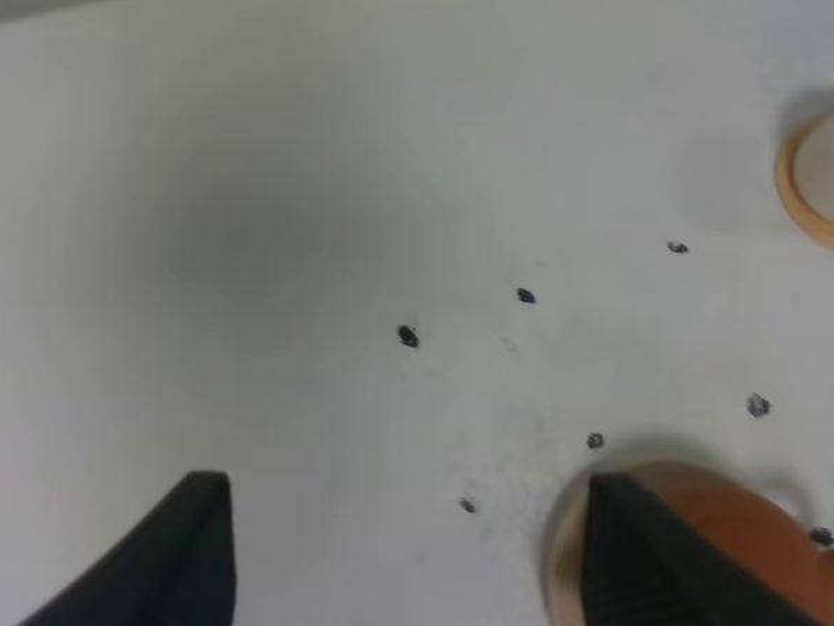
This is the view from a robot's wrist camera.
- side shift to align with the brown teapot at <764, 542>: 0.138 metres right
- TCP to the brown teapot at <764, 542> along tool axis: 0.157 metres
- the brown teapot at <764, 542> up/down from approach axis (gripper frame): 0.137 metres down
